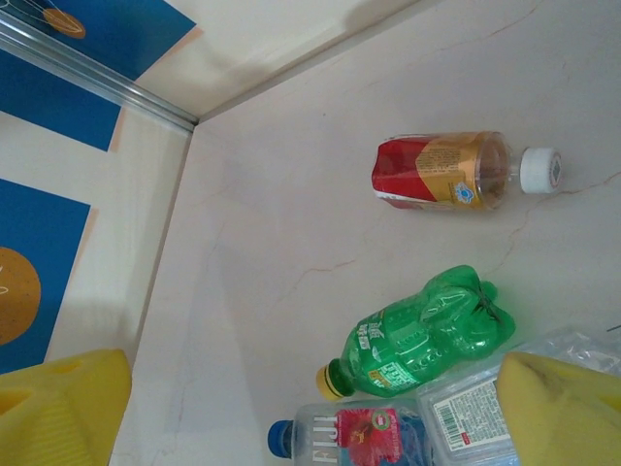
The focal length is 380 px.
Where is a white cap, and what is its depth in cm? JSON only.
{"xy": [539, 169], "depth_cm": 24.1}
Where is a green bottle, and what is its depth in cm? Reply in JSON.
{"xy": [404, 345], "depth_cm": 25.6}
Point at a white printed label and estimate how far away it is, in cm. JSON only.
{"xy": [471, 419], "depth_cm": 21.3}
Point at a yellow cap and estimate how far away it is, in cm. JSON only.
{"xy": [331, 393], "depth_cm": 31.4}
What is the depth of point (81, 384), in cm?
7.6
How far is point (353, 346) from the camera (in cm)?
29.0
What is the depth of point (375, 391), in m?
0.278
